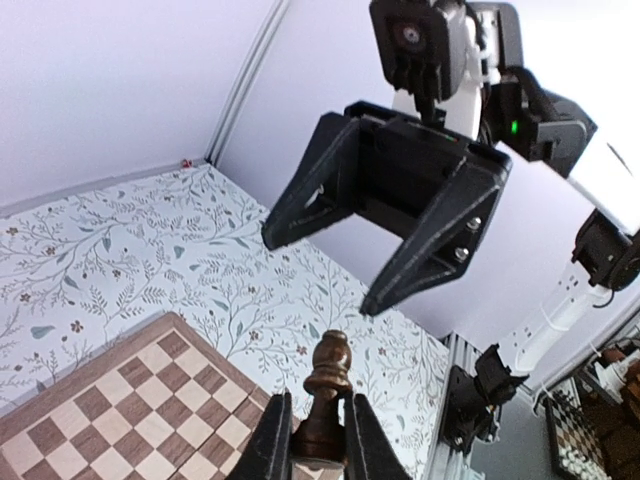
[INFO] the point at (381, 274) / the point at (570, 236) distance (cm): 66
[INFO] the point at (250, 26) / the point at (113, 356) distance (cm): 68
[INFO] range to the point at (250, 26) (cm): 64
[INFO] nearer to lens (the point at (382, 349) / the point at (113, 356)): point at (113, 356)
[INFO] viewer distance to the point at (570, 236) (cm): 57
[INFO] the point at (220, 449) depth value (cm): 29
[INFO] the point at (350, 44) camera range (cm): 63
